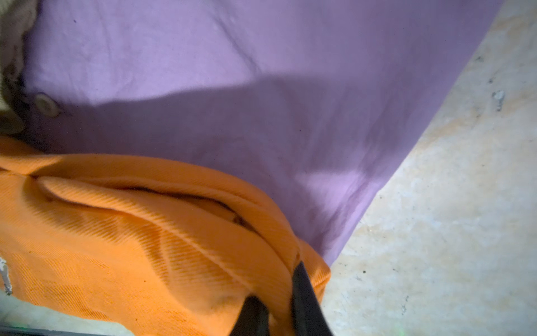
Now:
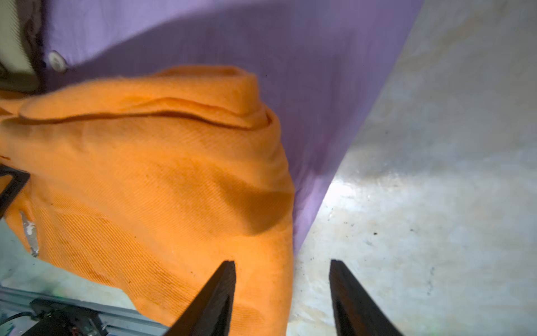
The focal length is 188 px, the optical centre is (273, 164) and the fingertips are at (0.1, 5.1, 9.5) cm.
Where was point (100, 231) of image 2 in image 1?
[97, 274]
